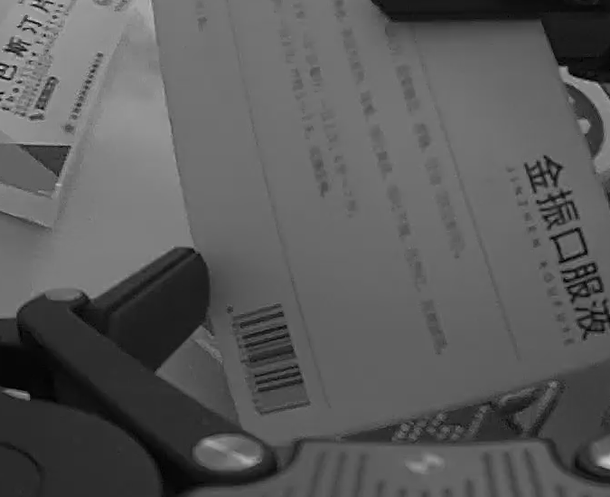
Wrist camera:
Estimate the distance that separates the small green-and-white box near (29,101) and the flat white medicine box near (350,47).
about 13.9 centimetres

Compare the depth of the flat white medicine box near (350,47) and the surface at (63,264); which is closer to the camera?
the flat white medicine box near (350,47)

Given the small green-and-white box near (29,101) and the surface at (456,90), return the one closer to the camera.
the surface at (456,90)

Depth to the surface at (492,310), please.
about 13.5 centimetres

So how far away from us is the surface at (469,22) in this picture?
about 13.7 centimetres

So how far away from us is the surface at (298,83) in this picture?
about 15.1 centimetres

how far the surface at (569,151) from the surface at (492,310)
about 3.6 centimetres

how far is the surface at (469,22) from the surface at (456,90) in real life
about 1.6 centimetres

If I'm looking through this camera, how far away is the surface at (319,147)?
about 14.9 centimetres

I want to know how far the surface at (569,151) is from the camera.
about 12.9 centimetres

